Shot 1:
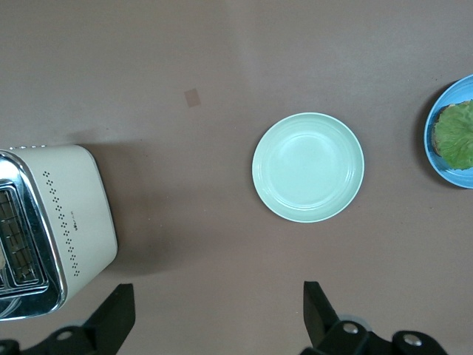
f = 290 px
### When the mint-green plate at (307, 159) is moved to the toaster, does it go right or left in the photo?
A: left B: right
A

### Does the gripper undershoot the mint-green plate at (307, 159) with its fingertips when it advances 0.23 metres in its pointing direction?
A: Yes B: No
A

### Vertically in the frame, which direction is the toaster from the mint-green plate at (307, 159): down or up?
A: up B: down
B

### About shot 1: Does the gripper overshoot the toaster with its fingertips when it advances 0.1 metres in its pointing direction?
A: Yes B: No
B

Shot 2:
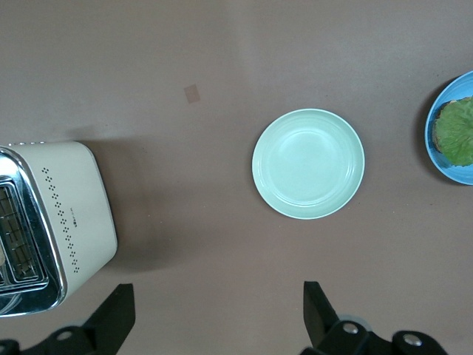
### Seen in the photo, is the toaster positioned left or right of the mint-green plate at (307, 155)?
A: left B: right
A

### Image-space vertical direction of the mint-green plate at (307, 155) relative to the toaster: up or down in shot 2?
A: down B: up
B

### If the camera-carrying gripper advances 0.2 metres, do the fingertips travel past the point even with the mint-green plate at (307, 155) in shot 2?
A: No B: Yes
A

